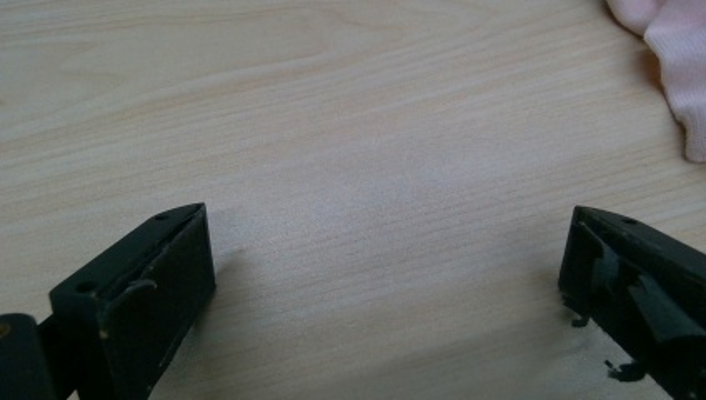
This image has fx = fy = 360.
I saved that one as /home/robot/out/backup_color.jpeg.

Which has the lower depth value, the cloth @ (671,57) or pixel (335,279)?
pixel (335,279)
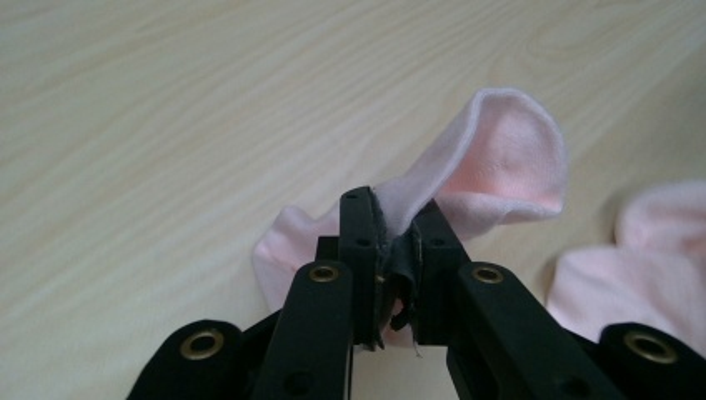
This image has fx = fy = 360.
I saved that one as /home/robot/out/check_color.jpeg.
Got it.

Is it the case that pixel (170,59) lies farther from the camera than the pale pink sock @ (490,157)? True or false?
true
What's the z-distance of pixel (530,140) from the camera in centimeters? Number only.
11.2
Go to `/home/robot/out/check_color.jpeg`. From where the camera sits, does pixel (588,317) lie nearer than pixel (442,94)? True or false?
true
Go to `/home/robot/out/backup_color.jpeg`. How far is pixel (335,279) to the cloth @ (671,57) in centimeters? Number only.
14.8
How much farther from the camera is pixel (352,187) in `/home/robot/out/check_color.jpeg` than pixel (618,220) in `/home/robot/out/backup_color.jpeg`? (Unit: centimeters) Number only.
11.1
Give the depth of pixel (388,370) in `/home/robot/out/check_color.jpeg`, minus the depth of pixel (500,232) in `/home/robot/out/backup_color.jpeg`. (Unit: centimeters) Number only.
4.3
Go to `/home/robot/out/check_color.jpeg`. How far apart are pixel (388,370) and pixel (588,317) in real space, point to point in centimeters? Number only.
9.2
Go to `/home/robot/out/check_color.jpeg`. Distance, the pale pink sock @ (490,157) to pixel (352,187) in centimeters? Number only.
8.1
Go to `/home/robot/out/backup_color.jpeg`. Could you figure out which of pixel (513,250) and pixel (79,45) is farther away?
pixel (79,45)
